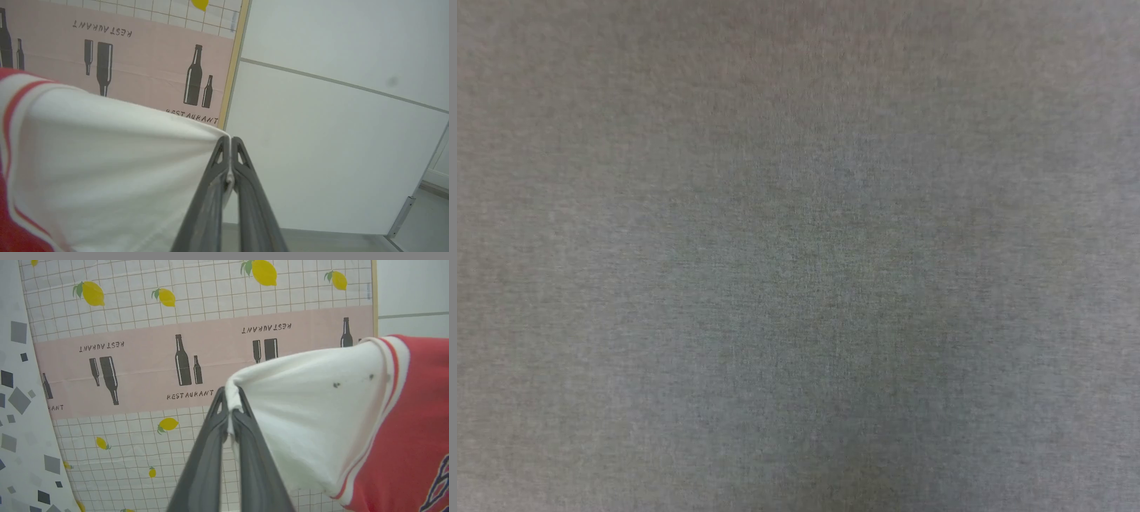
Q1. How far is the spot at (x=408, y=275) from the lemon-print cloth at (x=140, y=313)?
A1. ~105 centimeters

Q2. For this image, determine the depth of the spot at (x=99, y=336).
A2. ~60 centimeters

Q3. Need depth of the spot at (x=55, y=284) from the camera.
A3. ~57 centimeters

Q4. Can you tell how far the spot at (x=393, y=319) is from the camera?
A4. ~59 centimeters

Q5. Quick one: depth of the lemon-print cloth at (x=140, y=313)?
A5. ~59 centimeters

